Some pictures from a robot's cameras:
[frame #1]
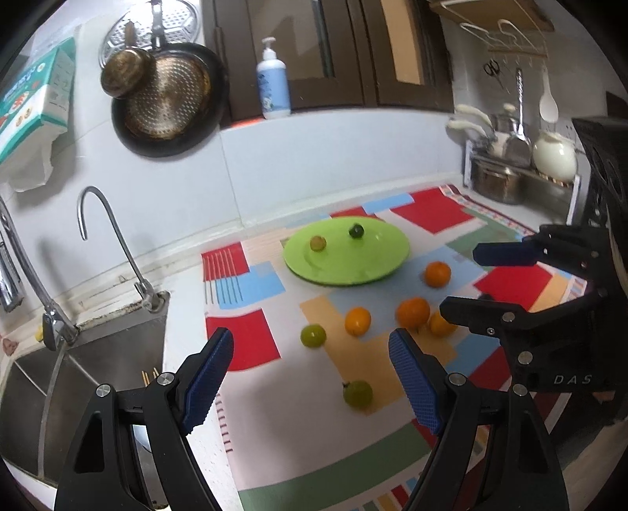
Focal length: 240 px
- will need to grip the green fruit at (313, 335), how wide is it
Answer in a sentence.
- It's about 1.2 inches across.
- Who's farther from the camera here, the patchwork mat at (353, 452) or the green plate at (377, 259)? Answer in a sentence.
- The green plate is further away.
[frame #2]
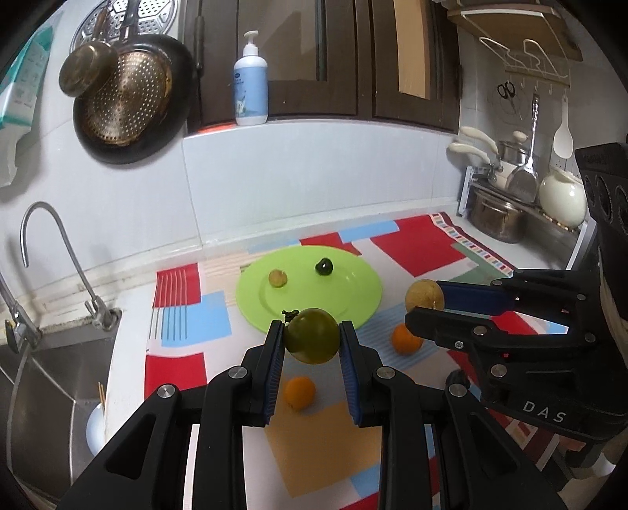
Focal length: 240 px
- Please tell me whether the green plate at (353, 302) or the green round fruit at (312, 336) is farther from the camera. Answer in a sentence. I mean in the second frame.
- The green plate is farther.
